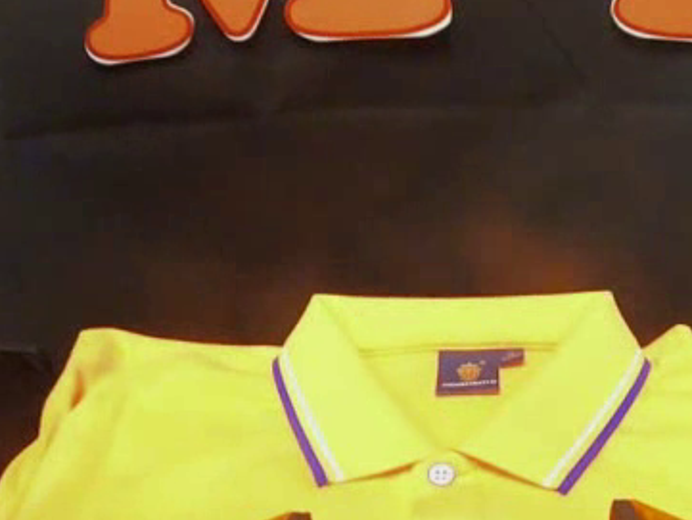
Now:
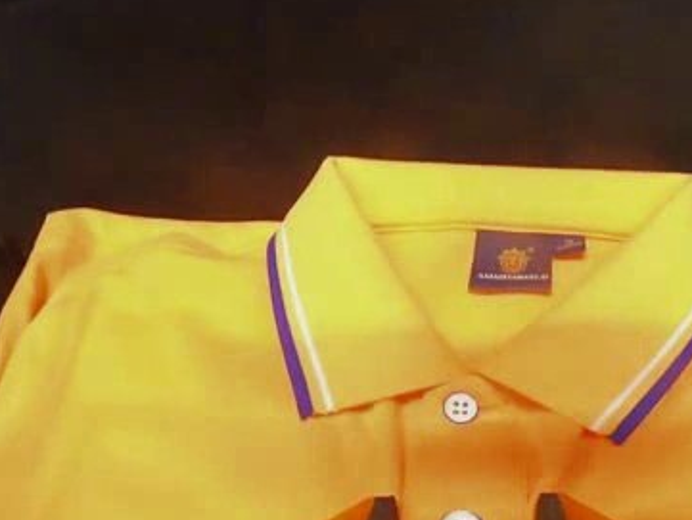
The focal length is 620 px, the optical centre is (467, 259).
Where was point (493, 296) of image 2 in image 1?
[456, 397]
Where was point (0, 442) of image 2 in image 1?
[46, 500]
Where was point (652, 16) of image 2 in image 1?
[601, 157]
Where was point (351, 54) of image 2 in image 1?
[334, 203]
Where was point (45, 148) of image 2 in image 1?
[53, 276]
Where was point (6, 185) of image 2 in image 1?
[14, 306]
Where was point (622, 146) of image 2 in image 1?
[582, 279]
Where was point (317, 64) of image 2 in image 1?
[303, 211]
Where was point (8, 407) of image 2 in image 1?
[54, 470]
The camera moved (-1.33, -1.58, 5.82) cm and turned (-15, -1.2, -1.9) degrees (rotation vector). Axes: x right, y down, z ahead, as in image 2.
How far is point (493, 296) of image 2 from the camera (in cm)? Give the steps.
In image 1: (456, 397)
Lens distortion: too large to triangulate
Depth ≈ 21.4 cm
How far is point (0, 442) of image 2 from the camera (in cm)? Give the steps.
In image 1: (46, 500)
Lens distortion: too large to triangulate
Depth ≈ 14.6 cm
